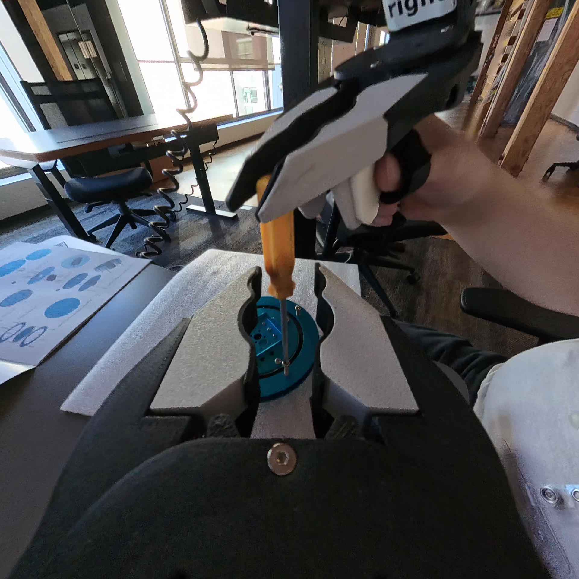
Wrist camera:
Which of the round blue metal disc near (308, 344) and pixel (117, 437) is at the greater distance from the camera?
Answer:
the round blue metal disc near (308, 344)
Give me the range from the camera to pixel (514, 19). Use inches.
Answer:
166.6 inches
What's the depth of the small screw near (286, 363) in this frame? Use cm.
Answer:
20.5 centimeters
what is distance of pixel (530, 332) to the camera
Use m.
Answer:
0.394 meters
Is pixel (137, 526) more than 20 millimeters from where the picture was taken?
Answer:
yes
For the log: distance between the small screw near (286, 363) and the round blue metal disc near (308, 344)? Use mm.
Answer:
36 millimeters
